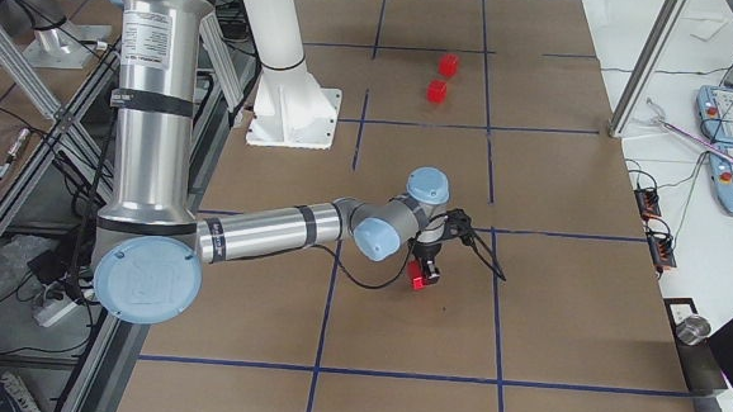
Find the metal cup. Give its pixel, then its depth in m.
(690, 331), 1.084 m
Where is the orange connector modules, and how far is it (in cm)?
(660, 244), 128.9 cm
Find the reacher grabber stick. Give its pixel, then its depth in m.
(662, 119), 1.648 m
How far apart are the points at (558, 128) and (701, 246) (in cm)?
53.4
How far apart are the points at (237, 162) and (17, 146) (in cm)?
69.1
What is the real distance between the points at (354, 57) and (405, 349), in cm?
110.4
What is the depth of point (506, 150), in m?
1.409
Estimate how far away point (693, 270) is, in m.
1.295
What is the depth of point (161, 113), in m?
0.566
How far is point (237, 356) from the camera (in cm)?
103.9
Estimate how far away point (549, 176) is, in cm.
135.2
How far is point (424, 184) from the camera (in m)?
0.835
